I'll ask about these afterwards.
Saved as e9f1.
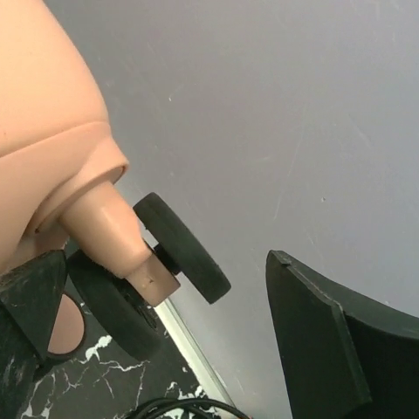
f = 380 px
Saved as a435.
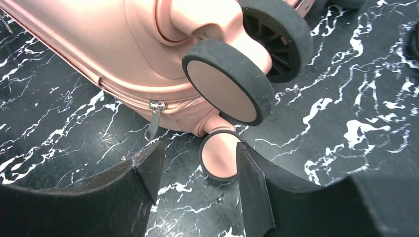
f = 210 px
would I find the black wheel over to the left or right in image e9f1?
Left.

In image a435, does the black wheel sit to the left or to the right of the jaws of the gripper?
Right.

